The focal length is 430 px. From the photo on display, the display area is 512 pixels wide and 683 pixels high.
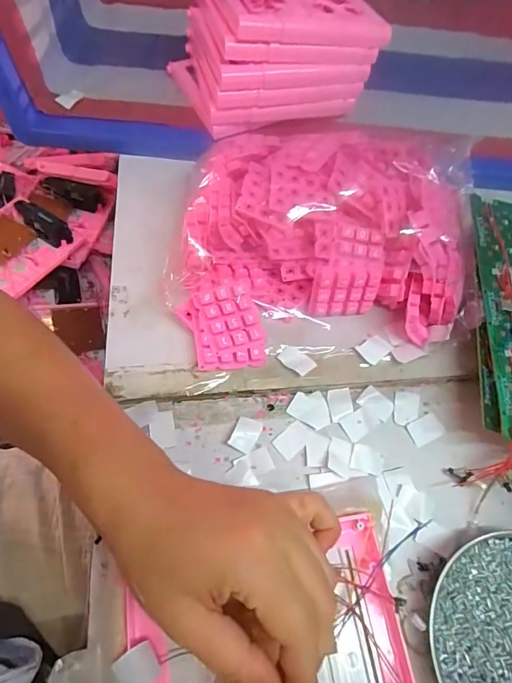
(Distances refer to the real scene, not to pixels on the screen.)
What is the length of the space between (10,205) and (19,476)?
1.475ft

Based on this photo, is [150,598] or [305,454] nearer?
[150,598]

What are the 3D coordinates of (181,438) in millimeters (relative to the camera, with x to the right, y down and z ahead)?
(-61, 79, 345)

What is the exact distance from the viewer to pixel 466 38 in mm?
564

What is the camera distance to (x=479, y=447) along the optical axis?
0.351m

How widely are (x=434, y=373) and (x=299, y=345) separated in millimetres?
119

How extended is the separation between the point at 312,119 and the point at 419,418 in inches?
13.40

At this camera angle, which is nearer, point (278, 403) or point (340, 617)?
point (340, 617)

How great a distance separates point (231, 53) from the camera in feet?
1.322

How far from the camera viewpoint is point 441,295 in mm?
352

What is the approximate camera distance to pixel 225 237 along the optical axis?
374 millimetres

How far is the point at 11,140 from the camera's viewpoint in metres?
0.893

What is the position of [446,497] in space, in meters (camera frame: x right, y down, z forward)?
(0.149, 0.122, 0.332)

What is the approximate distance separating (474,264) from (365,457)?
0.189 meters

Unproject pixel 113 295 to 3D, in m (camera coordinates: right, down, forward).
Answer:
(-0.131, -0.043, 0.390)

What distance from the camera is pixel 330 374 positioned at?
36.3cm

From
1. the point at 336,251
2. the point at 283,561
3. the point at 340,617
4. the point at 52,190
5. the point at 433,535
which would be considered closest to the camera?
the point at 283,561

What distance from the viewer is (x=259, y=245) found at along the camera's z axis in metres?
0.392

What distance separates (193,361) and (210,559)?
0.651 ft

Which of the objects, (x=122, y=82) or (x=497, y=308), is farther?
(x=122, y=82)

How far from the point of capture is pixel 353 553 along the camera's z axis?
0.934ft

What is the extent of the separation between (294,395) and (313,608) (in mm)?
189

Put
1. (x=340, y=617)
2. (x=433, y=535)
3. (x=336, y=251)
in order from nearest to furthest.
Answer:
1. (x=340, y=617)
2. (x=433, y=535)
3. (x=336, y=251)
